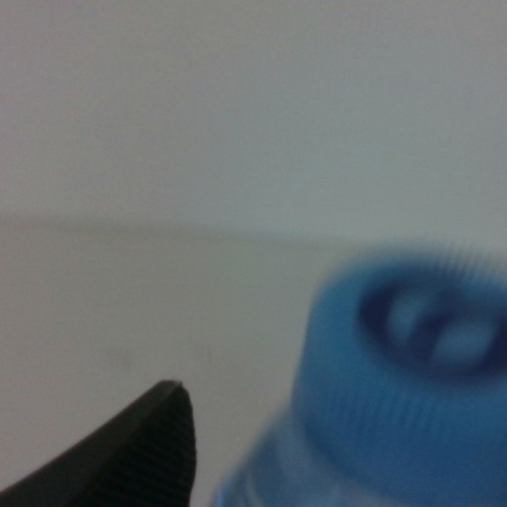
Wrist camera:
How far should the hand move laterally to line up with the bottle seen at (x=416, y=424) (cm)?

Best guess: 2.0 cm to the right.

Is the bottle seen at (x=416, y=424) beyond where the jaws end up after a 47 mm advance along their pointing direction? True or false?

true

